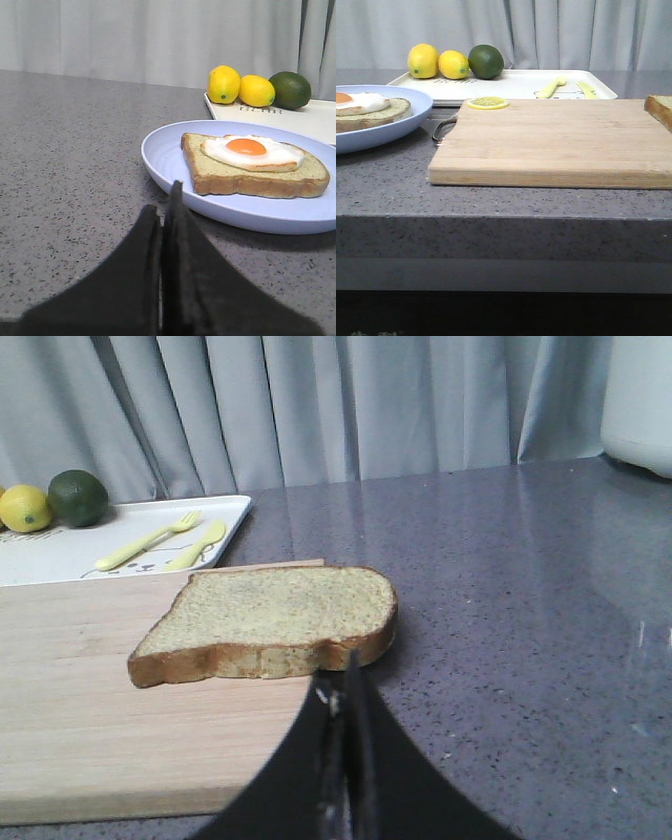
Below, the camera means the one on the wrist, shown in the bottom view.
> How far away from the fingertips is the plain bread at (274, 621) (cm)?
approximately 18.4 centimetres
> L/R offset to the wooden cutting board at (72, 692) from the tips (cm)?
14.4 centimetres left
